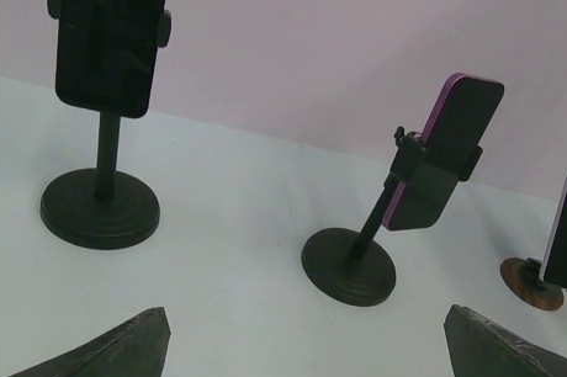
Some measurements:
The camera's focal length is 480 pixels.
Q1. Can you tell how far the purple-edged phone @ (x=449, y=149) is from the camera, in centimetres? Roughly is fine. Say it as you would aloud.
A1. Forty-one centimetres

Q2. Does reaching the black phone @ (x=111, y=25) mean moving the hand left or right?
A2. Left

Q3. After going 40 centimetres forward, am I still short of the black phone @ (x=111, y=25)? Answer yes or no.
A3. No

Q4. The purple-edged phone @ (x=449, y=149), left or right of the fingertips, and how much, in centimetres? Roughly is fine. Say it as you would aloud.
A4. Twelve centimetres to the right

